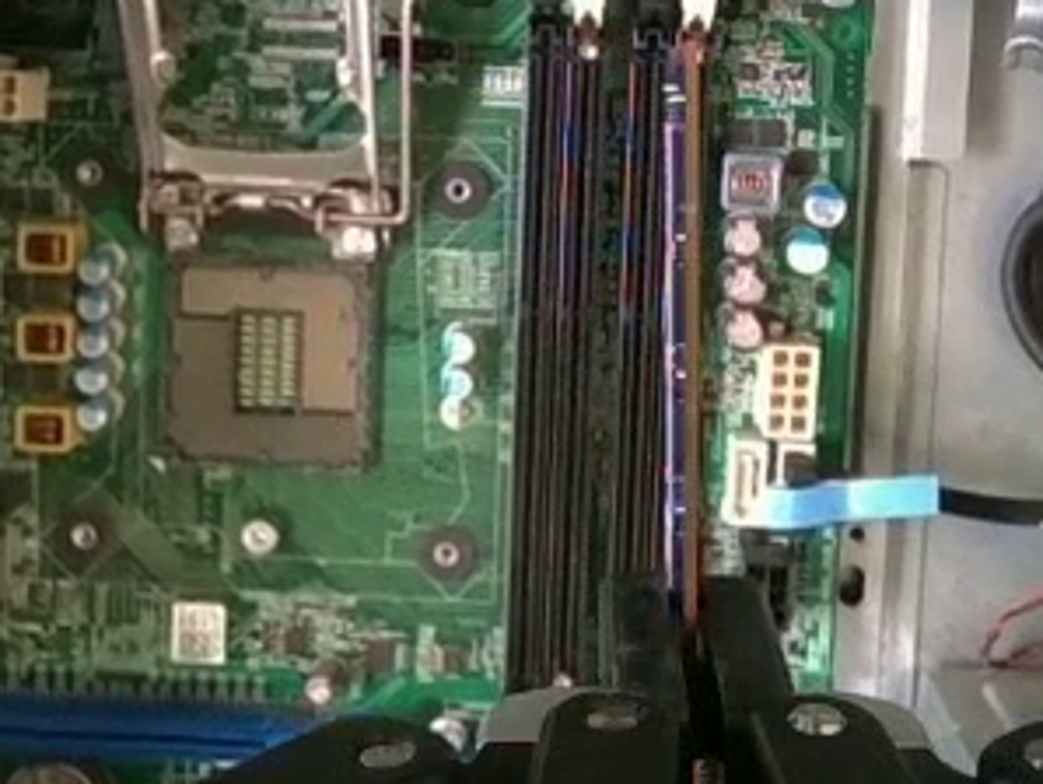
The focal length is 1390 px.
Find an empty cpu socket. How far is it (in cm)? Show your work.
Position in the image: (271, 365)
Edge pixels: (169, 365), (365, 365)
Apparent size = 365 − 169 = 196 px
True size ≈ 4.0 cm
Distance = focal length × true size ÷ apparent size = 1390 × 4.0 ÷ 196 = 28.4 cm
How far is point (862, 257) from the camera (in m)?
0.289
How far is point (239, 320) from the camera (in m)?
0.281
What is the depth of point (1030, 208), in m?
0.286
